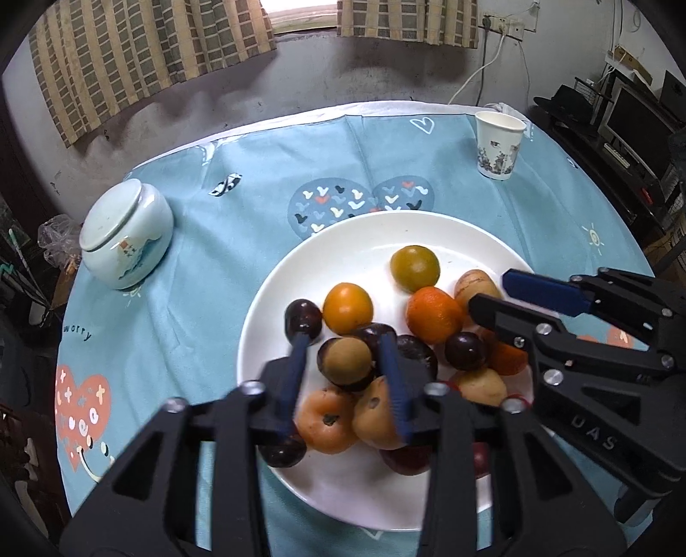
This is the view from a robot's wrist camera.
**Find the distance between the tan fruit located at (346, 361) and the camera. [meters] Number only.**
0.115

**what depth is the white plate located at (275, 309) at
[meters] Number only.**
0.195

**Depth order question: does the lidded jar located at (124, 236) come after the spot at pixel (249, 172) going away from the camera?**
no

